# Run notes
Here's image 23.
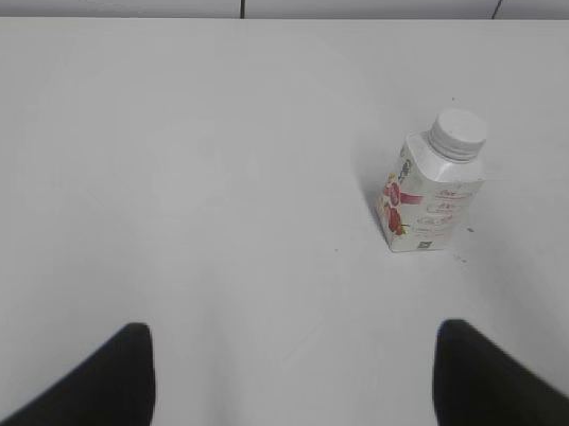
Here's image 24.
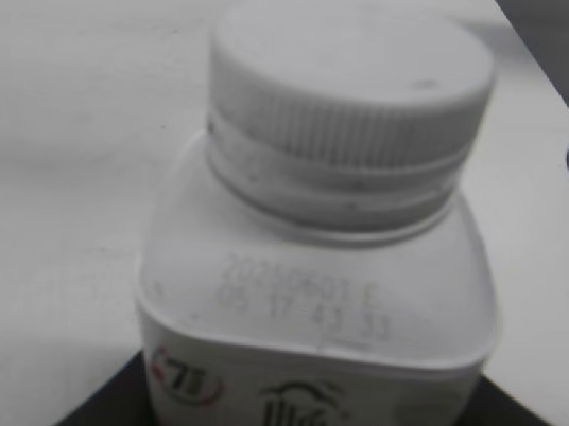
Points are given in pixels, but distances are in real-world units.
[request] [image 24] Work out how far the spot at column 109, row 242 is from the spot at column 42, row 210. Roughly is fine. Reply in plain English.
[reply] The estimated distance from the spot at column 42, row 210 to the spot at column 109, row 242 is 3 centimeters.
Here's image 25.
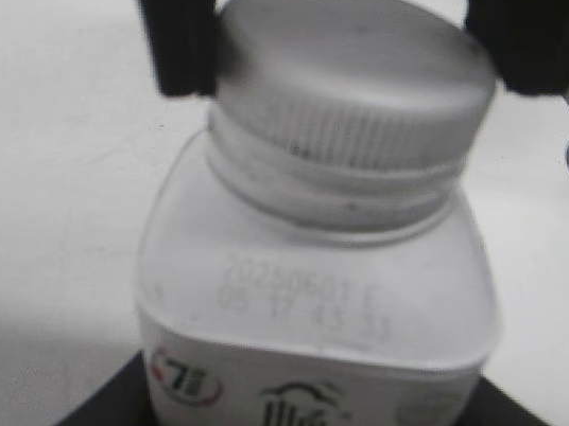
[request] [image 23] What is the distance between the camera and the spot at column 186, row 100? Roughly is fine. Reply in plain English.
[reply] The camera's distance to the spot at column 186, row 100 comes out to 56 centimeters.
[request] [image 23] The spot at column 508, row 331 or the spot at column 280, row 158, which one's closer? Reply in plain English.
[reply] The spot at column 280, row 158 and the spot at column 508, row 331 differ in depth, and the closer of them is the spot at column 508, row 331.
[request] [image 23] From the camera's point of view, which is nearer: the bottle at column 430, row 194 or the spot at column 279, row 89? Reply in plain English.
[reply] Comparing how far the bottle at column 430, row 194 and the spot at column 279, row 89 are from the camera, the nearer is the bottle at column 430, row 194.
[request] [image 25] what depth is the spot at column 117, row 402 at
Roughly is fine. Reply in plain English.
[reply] Seen from the camera, the spot at column 117, row 402 lies at a depth of 9 centimeters.
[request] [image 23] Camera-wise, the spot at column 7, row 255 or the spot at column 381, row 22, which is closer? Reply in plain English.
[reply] Of the spot at column 7, row 255 and the spot at column 381, row 22, the camera is closer to the spot at column 7, row 255.
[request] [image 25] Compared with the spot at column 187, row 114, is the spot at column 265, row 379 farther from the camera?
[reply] no
